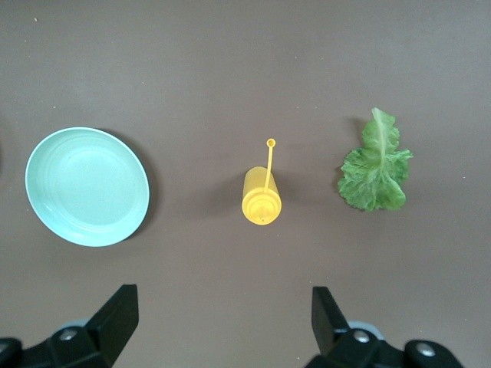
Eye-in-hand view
Suppose the leaf was accidentally set down in the yellow squeeze bottle at 261,201's spot. To return it, should it go right or left in this view?

Right

In photo terms, if a rope tied to the leaf is pulled leftwards, does the leaf move toward the centre or away from the centre?

Toward the centre

Which vertical edge of the frame is not the closest one to the mint-green plate at 87,182, right or left?

Right

